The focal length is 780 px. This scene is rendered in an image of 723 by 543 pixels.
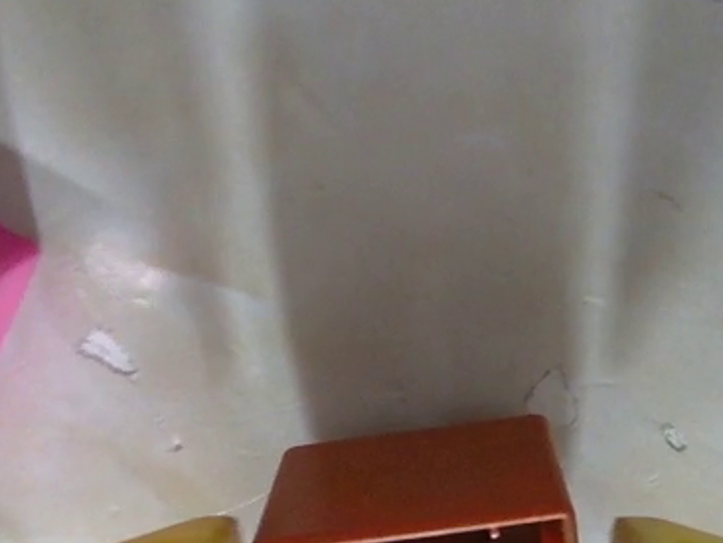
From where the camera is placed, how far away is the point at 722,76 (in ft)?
0.268

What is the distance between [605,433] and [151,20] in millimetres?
72

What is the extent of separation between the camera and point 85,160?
0.091m

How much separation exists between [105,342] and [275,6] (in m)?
0.045

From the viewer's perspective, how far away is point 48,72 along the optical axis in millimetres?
88

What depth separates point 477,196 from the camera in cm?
8.8

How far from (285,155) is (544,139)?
2.9 centimetres

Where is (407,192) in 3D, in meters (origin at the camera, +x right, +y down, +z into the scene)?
(0.005, -0.009, 0.089)

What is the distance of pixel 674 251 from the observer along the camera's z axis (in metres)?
0.088

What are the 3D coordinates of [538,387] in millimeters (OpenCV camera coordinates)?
(22, 14, 94)

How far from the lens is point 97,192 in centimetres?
9.2

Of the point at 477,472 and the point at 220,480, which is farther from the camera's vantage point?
the point at 220,480

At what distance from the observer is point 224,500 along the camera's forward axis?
4.05 inches

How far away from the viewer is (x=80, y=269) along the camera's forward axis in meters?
0.095

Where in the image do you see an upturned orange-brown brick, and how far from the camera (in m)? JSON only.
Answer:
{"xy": [423, 502], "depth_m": 0.078}

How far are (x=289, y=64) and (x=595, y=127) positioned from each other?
0.113 feet
